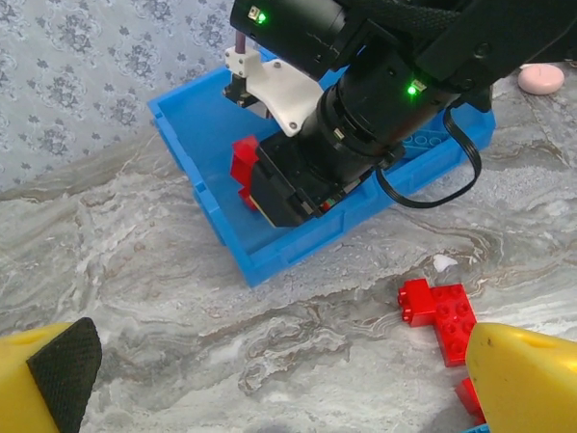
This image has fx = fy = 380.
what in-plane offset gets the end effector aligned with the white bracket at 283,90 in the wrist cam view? Right: 0.004 metres, up: 0.025 metres.
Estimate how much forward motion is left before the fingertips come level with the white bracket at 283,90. 0.223 metres.
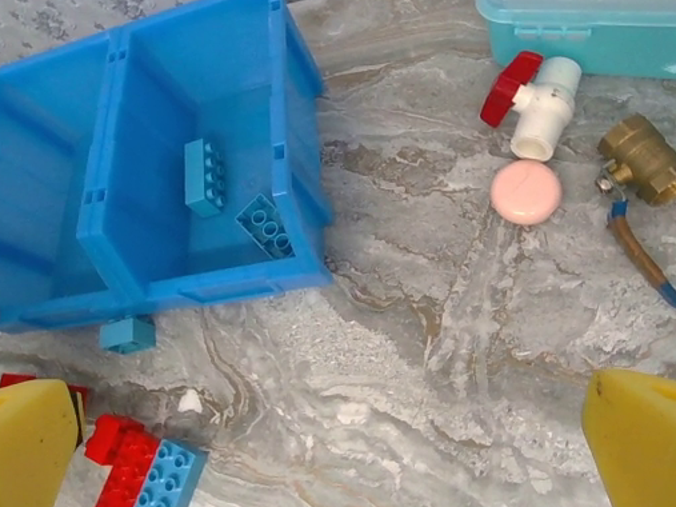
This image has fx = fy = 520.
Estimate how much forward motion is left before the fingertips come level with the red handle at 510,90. 0.318 metres.
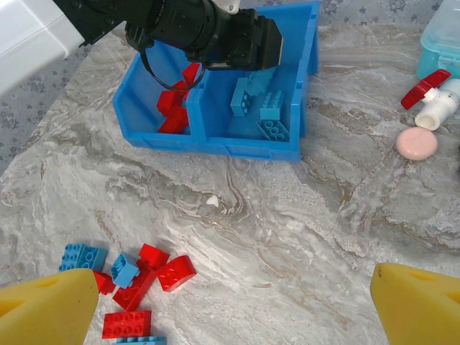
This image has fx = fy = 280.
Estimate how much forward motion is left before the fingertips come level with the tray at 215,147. 0.341 metres.
